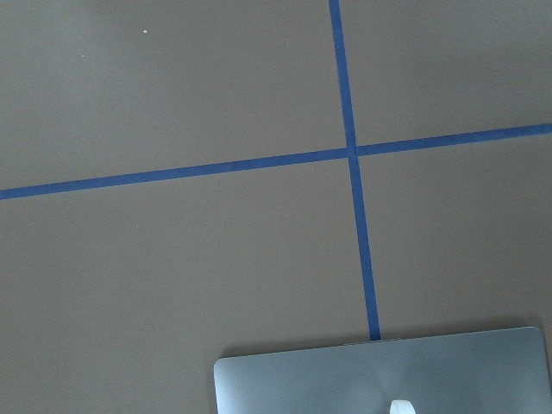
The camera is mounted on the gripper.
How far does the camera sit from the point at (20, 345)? The camera is 40.6 centimeters from the point at (20, 345).
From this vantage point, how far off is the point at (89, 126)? Depth: 41.5 centimeters.
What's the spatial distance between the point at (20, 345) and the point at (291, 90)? Best guess: 37.8 centimeters.
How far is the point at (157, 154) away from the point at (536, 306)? approx 39.6 centimeters
